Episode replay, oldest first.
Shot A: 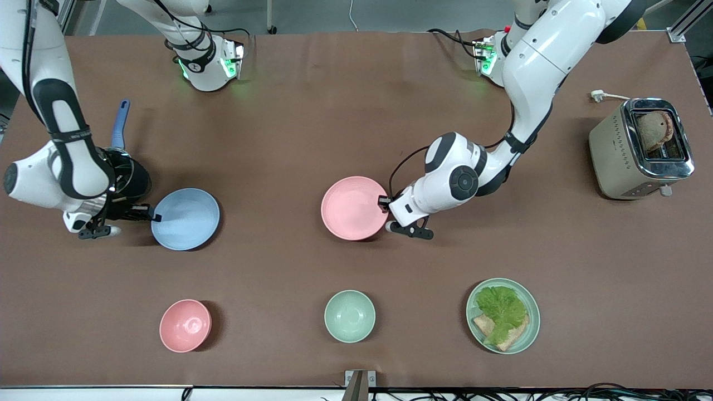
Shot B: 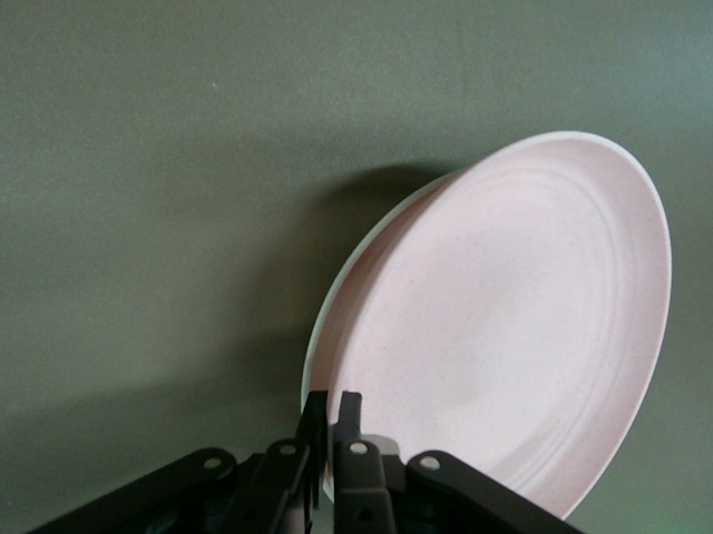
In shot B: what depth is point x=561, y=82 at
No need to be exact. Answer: 216 mm
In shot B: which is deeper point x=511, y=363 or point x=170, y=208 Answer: Point x=511, y=363
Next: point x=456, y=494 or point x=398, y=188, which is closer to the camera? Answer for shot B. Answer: Point x=456, y=494
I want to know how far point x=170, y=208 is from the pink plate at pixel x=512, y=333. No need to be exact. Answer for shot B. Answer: 159 mm
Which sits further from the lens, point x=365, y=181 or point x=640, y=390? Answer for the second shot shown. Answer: Point x=640, y=390
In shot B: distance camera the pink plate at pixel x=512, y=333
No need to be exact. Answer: 204 mm
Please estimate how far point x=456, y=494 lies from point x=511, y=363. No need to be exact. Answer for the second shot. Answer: 121 mm
